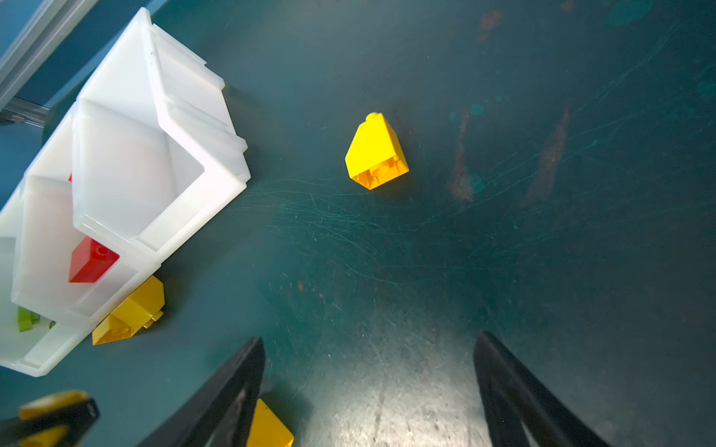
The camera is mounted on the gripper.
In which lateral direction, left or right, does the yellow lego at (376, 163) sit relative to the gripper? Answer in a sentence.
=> Relative to my fingers, the yellow lego at (376, 163) is on my right.
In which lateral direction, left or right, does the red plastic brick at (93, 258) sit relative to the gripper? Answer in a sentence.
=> Relative to my fingers, the red plastic brick at (93, 258) is on my left.
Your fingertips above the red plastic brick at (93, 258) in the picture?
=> No.
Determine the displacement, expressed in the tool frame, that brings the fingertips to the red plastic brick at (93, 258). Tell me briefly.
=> You'd move 0.244 meters left, 0.057 meters down and 0.128 meters forward.
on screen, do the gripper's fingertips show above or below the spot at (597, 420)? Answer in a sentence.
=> In the 2D image, the gripper's fingertips are above the spot at (597, 420).
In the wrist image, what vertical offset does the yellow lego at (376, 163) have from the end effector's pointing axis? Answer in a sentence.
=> Measured in the wrist cam image, the yellow lego at (376, 163)'s vertical distance from the end effector's aim line is 0.042 meters up.
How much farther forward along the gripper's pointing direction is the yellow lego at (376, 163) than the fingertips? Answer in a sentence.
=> The gripper's remaining advance to be level with the yellow lego at (376, 163) is 0.084 meters.
